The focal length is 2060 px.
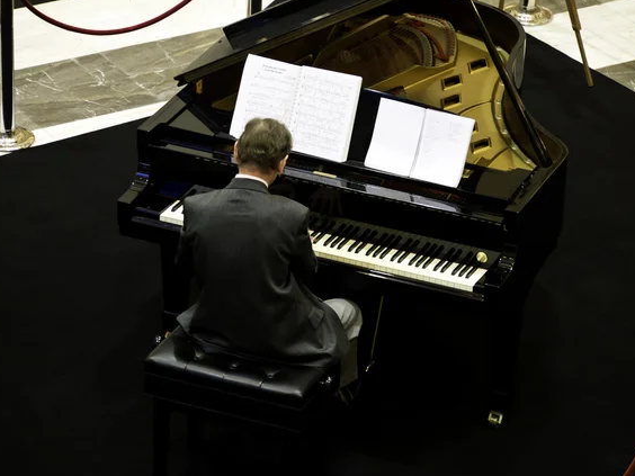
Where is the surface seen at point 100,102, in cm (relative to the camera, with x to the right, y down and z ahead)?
(-126, -79, 1201)

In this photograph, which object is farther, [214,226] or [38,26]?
[38,26]

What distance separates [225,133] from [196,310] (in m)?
1.27

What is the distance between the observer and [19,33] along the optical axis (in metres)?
13.2

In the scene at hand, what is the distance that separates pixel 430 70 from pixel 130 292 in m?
1.72

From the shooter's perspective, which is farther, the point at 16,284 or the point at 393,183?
the point at 16,284

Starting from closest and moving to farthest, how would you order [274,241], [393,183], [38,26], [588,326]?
[274,241]
[393,183]
[588,326]
[38,26]

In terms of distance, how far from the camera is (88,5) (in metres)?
13.7

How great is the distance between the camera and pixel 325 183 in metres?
7.78

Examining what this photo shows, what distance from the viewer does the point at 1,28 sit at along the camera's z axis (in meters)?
10.7

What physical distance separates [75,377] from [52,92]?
4.03 metres

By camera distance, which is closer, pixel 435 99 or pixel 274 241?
pixel 274 241

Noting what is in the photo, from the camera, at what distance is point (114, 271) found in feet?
31.2

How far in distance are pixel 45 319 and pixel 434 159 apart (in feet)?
6.99

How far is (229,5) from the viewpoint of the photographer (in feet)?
46.4

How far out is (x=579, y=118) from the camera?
39.5ft

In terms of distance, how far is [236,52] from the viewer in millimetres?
8044

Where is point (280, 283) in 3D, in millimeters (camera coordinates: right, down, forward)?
(-120, 148, 6779)

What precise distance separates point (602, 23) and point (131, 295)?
589cm

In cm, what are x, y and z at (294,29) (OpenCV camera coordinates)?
(-9, -81, 805)

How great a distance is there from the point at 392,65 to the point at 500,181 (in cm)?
128

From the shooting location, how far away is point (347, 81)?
7.76 meters

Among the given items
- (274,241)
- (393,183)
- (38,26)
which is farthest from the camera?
(38,26)
